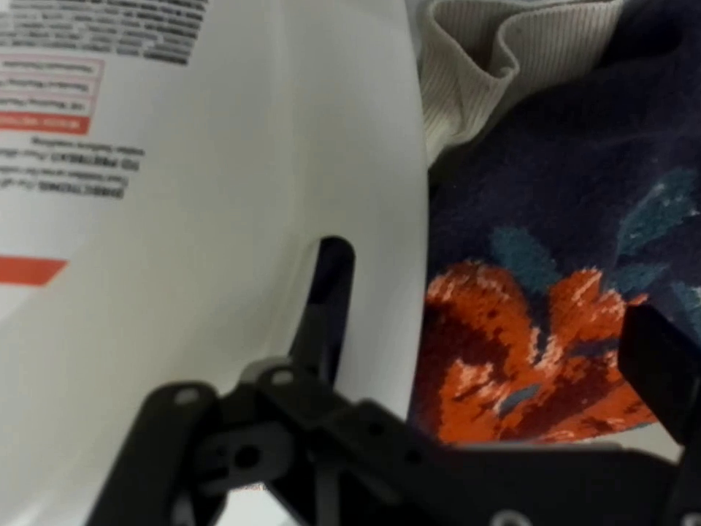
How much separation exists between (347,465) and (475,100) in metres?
0.17

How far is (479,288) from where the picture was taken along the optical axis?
0.23 meters

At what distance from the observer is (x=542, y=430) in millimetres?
297

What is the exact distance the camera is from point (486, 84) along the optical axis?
7.92 inches

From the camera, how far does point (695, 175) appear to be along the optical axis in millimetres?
217

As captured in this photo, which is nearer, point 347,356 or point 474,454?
point 474,454

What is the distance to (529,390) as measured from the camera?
263mm

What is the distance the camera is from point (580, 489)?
0.277 feet

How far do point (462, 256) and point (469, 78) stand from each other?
77 millimetres

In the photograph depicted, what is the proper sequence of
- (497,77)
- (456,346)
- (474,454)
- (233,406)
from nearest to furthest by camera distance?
(474,454) < (233,406) < (497,77) < (456,346)

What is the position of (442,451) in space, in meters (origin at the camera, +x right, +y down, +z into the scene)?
(0.015, 0.031, 0.087)

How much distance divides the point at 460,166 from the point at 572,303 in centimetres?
8.3

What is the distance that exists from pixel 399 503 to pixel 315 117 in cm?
12.9

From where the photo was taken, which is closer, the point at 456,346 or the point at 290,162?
the point at 290,162

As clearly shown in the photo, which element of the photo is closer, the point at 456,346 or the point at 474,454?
the point at 474,454

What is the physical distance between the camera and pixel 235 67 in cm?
17.7

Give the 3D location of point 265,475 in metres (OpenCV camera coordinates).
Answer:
(-0.018, 0.046, 0.117)

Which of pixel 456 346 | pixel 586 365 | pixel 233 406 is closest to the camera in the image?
pixel 233 406

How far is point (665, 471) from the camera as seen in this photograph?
86 mm

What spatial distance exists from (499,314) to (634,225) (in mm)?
76

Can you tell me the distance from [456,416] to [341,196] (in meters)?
0.13

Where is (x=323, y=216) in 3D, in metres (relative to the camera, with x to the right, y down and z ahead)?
(-0.009, -0.015, 0.174)

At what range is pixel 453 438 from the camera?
0.26 metres
